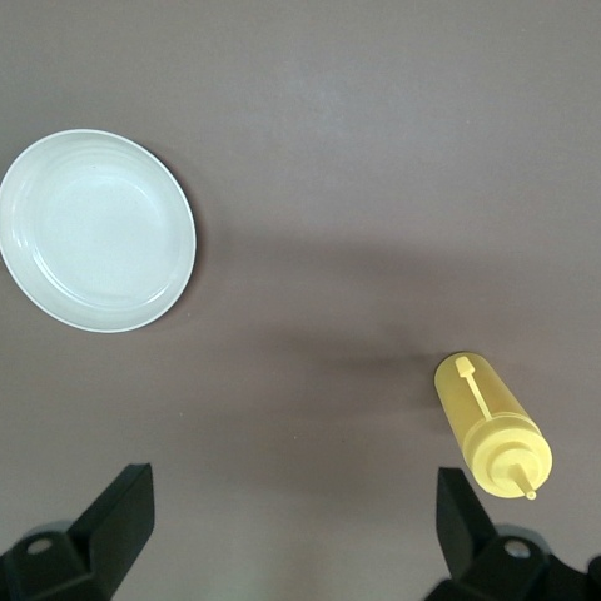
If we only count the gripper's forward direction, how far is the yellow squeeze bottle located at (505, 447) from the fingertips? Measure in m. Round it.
roughly 0.19 meters
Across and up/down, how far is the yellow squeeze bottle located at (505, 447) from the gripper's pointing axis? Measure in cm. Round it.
right: 14 centimeters, down: 7 centimeters
